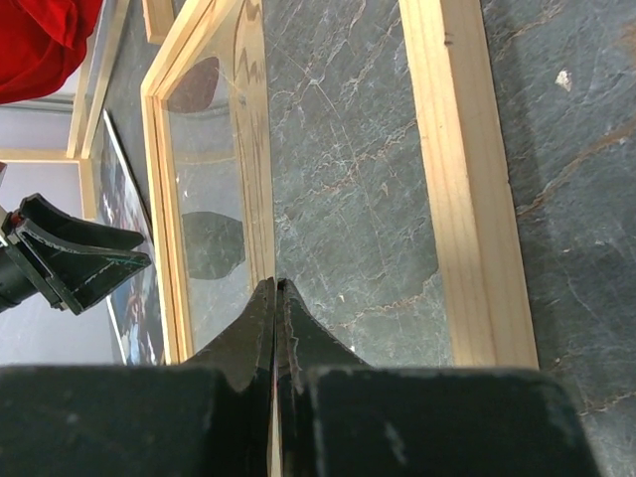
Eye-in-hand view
point 624,113 depth: 11.3 cm.
point 199,108 compared to point 56,190, nearer: Point 199,108.
deeper of point 528,31 and point 342,52: Point 342,52.
distance from camera to point 584,242: 12.1 cm.
